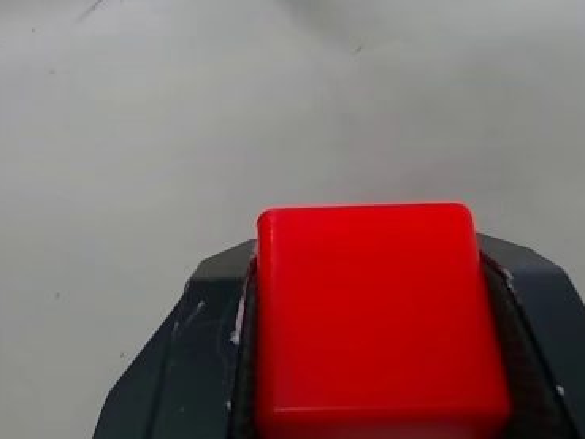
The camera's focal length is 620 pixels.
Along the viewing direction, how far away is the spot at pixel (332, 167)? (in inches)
4.9

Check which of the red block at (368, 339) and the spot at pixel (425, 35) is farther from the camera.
spot at pixel (425, 35)

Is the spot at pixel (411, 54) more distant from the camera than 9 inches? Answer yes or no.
No.

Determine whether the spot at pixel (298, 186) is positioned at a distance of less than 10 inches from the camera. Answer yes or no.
Yes.

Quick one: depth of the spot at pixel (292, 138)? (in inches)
5.1

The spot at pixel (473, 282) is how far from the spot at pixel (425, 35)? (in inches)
3.3

